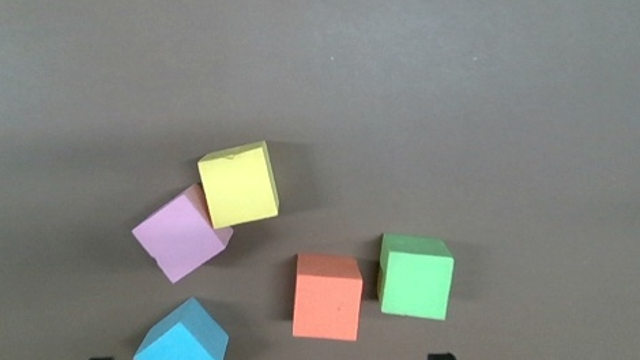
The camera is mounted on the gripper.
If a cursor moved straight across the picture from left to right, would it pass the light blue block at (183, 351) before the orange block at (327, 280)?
yes
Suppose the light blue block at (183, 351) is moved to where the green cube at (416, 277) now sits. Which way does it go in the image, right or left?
right
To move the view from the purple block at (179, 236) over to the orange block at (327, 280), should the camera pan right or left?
right
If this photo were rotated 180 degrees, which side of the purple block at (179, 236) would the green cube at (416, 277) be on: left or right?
left
